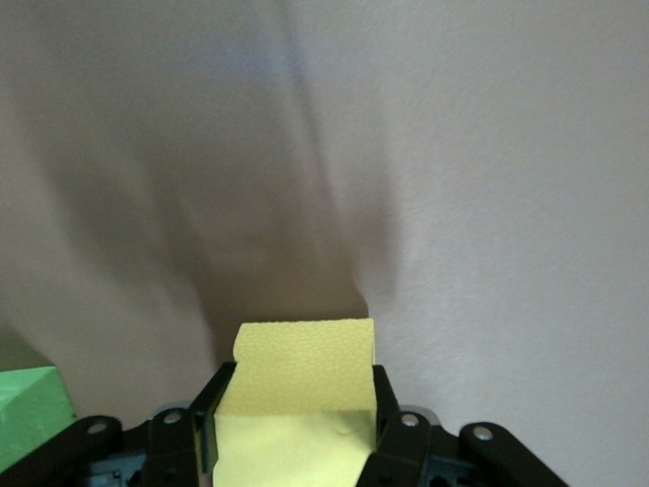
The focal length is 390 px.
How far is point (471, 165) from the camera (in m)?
0.158
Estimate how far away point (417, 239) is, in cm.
16.8
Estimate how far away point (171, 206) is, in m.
0.166
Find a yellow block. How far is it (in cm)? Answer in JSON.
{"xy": [296, 413], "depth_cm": 11.8}
